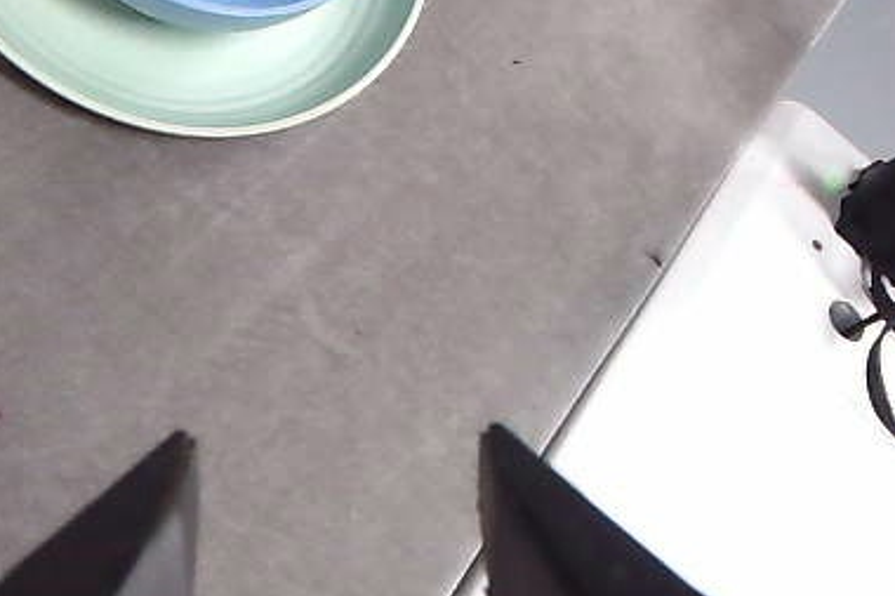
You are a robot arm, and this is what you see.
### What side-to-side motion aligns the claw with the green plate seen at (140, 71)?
7.6 cm to the left to line up with the green plate.

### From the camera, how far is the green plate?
About 39.4 cm from the camera.

